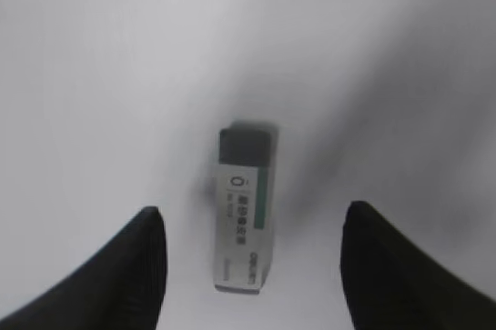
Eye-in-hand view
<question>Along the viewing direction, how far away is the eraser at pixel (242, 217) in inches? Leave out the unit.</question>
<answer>5.3</answer>
